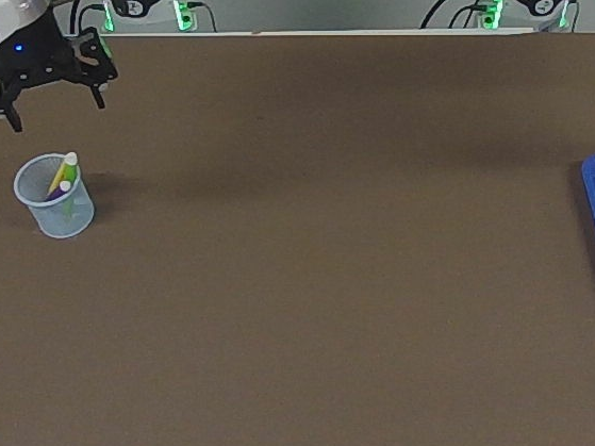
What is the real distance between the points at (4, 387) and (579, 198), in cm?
86.9
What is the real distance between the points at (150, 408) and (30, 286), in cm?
26.2
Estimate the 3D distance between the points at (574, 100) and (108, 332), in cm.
85.2
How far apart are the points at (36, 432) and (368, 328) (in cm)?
44.6
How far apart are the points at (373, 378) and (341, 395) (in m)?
0.05
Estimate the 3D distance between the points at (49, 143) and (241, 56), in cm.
36.2
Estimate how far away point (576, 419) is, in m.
0.85
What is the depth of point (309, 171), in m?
1.07
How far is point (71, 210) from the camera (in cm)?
96.5
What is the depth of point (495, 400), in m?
0.86
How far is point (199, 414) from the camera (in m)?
0.84
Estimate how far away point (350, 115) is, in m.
1.14
